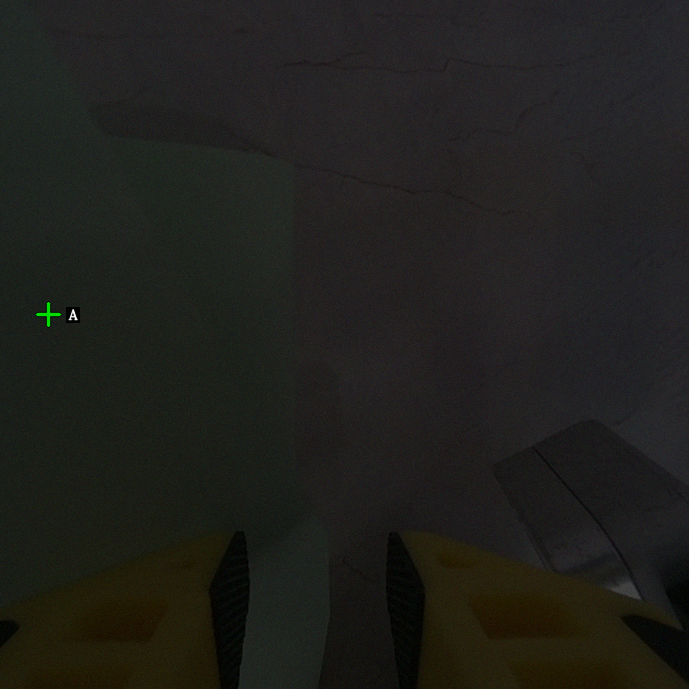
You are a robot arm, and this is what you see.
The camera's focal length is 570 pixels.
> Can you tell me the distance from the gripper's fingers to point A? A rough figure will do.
6 centimeters
